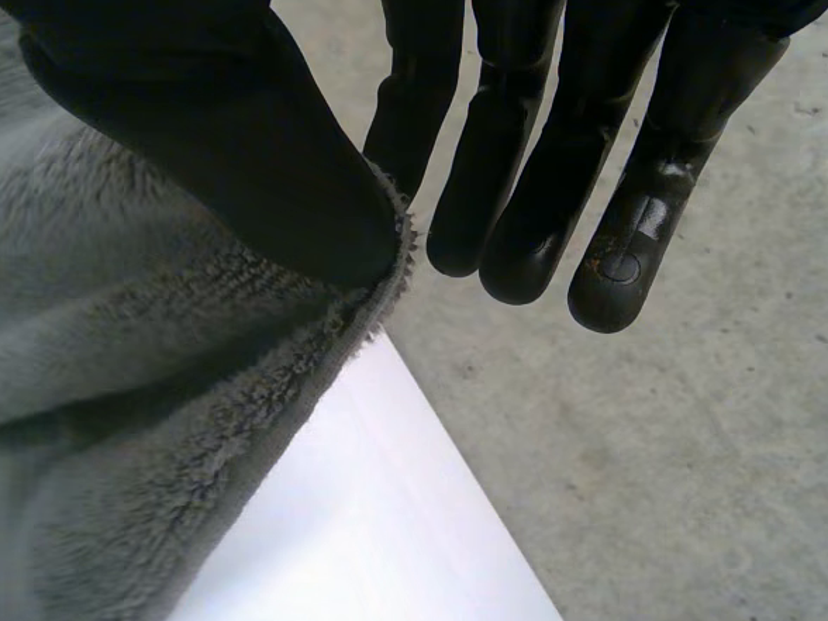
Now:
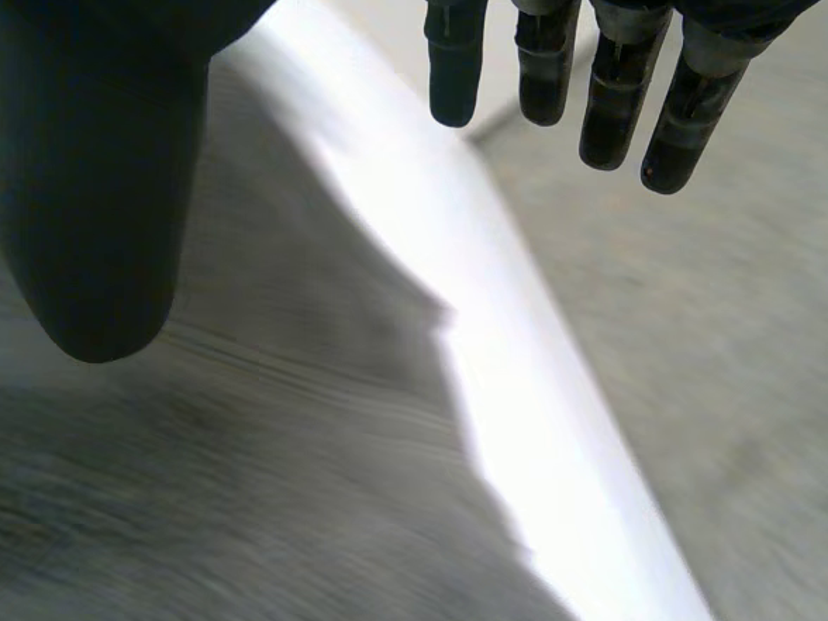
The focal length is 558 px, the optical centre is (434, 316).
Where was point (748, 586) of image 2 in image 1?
[422, 333]
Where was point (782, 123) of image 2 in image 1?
out of view
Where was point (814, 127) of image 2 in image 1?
out of view
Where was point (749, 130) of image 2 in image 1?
out of view
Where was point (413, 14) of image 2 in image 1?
out of view
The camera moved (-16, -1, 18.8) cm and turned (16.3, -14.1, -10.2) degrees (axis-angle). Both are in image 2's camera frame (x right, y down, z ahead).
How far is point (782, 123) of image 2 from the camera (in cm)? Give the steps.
In image 1: out of view, so can't triangulate
Depth by eye ≈ 63.7 cm
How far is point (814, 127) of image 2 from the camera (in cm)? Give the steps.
In image 1: out of view, so can't triangulate
Depth by eye ≈ 61.6 cm
